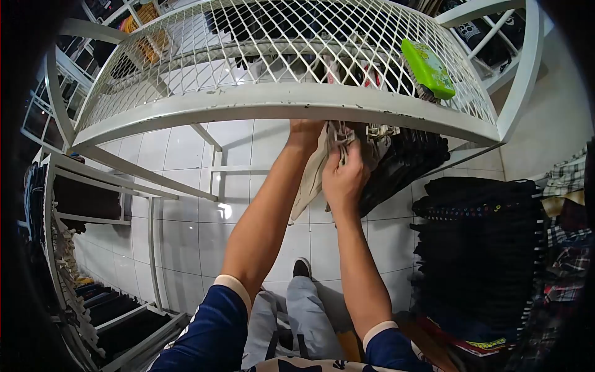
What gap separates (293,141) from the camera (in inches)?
11.93

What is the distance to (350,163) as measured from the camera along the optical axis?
0.306 meters

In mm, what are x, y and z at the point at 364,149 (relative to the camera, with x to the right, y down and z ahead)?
(129, -80, 419)

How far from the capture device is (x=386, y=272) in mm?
1253

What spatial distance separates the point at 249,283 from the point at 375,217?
3.763ft

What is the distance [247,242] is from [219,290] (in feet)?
0.287

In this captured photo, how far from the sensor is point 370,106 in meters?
0.196

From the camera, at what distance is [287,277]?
1116 millimetres

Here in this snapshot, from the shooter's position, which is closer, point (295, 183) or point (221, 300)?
point (221, 300)

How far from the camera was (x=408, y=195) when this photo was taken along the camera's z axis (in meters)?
1.312

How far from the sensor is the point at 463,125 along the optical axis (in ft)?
0.681

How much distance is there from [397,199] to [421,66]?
126.2cm

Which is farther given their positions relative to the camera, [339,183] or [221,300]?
[339,183]

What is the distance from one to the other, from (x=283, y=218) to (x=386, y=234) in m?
1.159

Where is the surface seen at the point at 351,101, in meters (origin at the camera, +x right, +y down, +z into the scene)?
(0.048, -0.093, 0.195)

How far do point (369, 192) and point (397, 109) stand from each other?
0.318 meters

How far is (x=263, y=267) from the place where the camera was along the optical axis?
287 mm

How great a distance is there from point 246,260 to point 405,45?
0.402 m

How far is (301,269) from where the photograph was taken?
116.5 centimetres

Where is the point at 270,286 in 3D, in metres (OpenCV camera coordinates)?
(-0.276, 0.730, 1.217)
